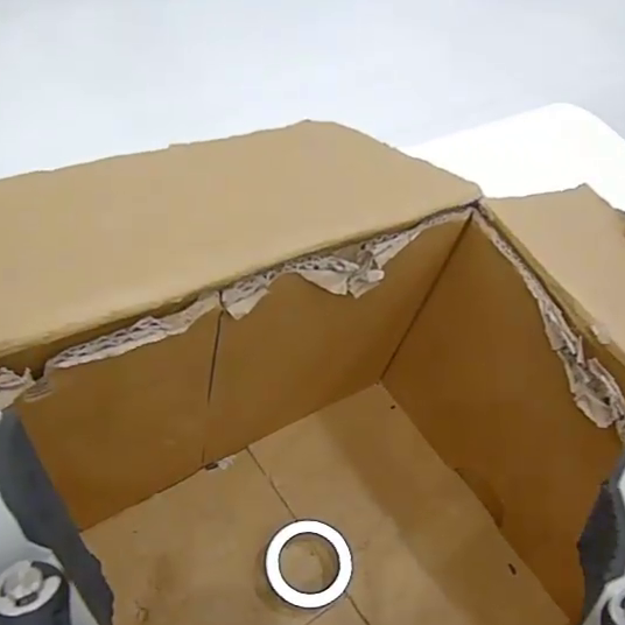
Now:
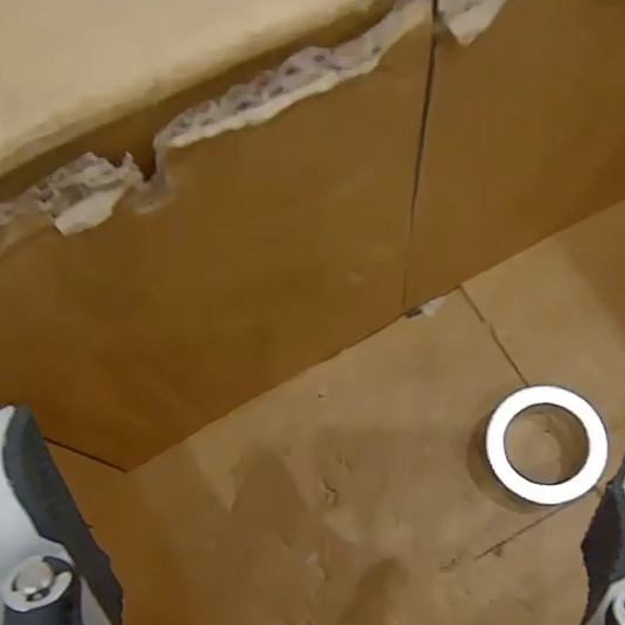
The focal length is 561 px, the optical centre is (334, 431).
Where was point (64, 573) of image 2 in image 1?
on the gripper
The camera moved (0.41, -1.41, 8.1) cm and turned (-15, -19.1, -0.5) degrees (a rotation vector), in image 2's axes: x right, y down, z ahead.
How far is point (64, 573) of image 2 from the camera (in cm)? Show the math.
Match in image 1: it moves with the camera, so can't triangulate
Depth ≈ 8.2 cm
